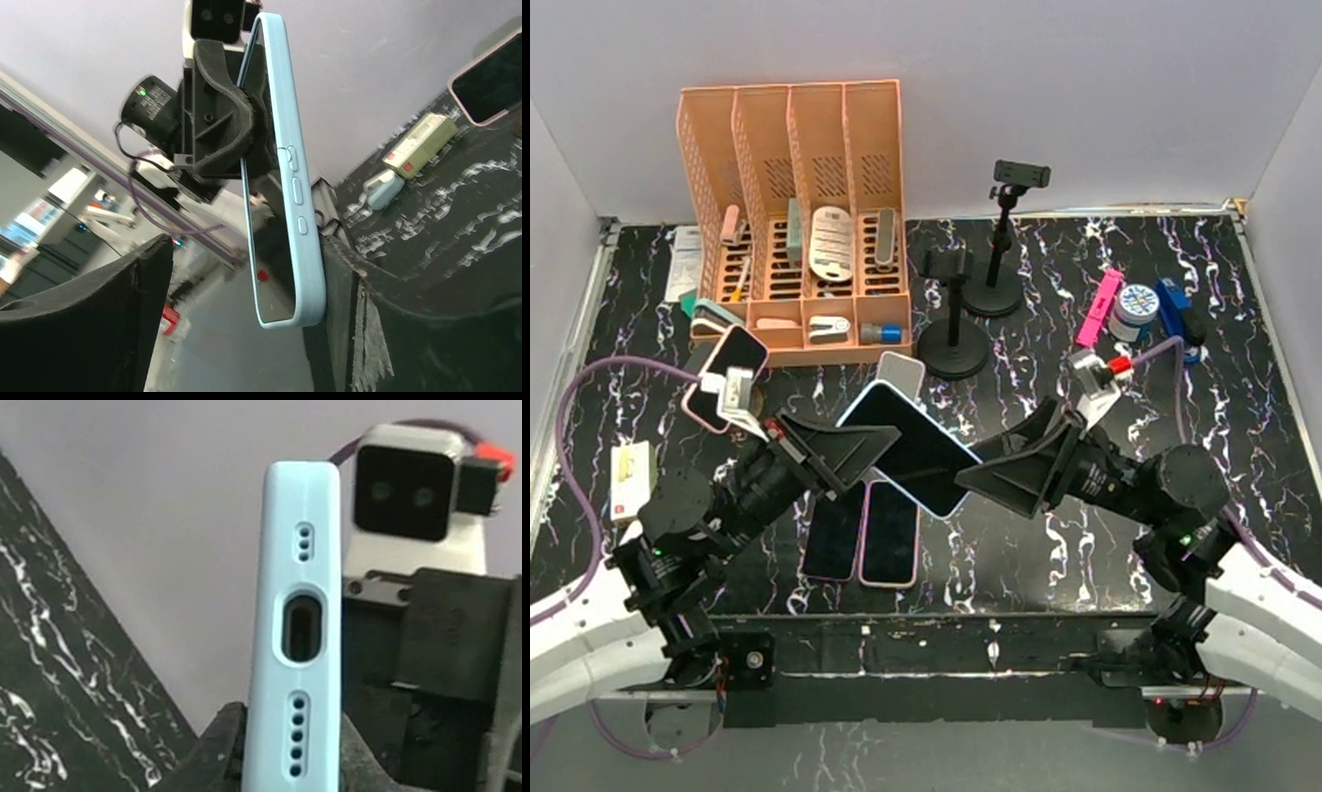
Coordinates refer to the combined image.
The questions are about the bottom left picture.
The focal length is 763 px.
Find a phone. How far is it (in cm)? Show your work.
Location: (292, 664)
Edge pixels: (247, 737), (338, 741)
Size in the image = √((338 - 247)² + (741 - 737)²) = 91 px
Actual size ≈ 1.1 cm
Distance = focal length · actual size / size in the image = 763 · 1.1 / 91 = 9.2 cm
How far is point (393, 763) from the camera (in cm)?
28.7
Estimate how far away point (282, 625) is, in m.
0.10
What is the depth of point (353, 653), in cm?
30.5
